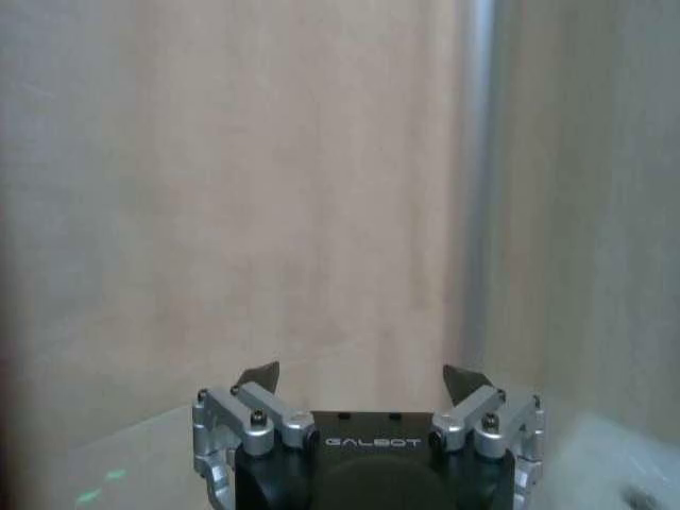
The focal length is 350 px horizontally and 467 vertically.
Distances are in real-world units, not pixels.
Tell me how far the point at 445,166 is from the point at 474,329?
185mm

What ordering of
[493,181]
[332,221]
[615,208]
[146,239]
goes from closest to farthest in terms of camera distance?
[146,239], [332,221], [493,181], [615,208]

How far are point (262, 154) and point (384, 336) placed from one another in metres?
0.220

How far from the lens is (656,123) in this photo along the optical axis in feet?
3.101

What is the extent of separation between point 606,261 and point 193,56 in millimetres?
1131

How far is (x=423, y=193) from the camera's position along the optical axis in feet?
1.450

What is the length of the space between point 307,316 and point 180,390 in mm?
125

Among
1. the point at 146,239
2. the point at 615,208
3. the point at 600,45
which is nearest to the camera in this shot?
the point at 146,239

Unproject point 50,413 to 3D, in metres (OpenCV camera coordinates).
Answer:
(-0.196, 0.077, 0.232)

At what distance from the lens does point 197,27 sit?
0.262 meters

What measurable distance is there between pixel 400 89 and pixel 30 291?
0.357 meters

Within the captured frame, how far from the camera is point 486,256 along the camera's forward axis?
0.492m

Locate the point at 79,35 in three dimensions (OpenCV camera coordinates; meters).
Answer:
(-0.169, -0.107, 0.221)

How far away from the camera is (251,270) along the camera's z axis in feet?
1.016

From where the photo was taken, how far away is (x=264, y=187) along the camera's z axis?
30.9cm

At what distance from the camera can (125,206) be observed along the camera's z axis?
24.6 centimetres

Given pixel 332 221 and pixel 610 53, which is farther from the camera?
pixel 610 53

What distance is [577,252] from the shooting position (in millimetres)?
855

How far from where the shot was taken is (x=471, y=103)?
0.482m

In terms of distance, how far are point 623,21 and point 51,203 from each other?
1189 mm

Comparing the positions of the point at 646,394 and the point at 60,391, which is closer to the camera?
the point at 60,391

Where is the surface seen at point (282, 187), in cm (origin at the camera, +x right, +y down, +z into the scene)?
(-5.7, -5.0, 31.9)

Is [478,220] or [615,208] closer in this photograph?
[478,220]
